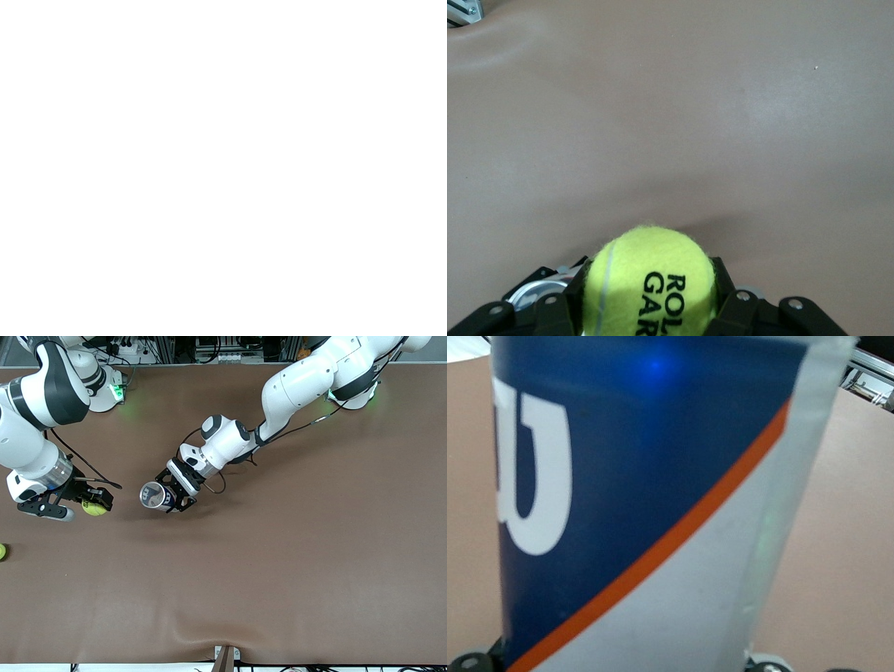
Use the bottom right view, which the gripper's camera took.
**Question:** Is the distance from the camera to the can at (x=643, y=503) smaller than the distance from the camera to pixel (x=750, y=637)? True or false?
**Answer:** True.

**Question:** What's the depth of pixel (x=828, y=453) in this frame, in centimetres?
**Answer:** Roughly 65.9 centimetres.

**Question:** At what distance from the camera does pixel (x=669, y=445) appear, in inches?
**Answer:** Roughly 2.4 inches.

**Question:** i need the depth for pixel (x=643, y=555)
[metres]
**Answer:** Roughly 0.068 metres.

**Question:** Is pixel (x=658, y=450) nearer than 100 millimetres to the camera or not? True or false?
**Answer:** True.

